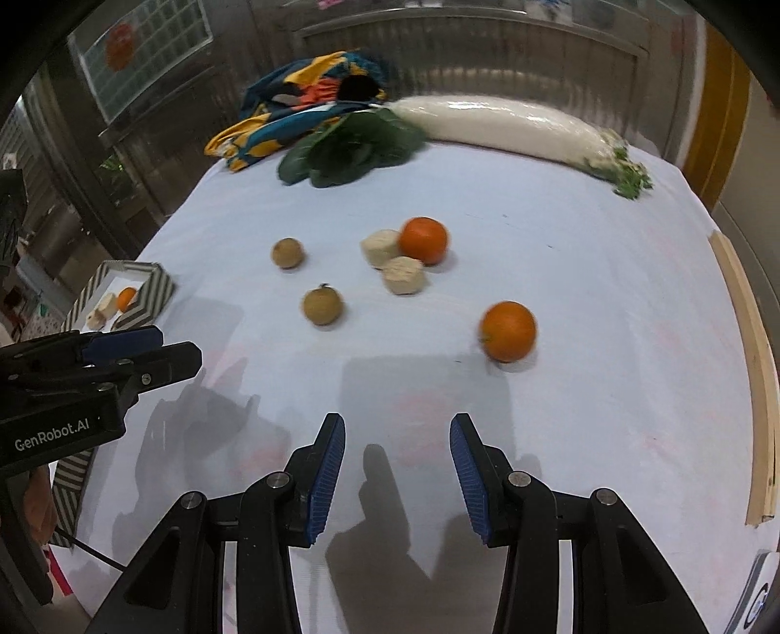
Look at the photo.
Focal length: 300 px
The photo shows the colourful fabric near x=296, y=97, relative to the small orange near x=423, y=238, on the left.
In distance from the camera, the colourful fabric near x=296, y=97 compared with the small orange near x=423, y=238 is farther.
Sliding the small orange near x=423, y=238 over to the colourful fabric near x=296, y=97 would move it in the image in this vertical direction: up.
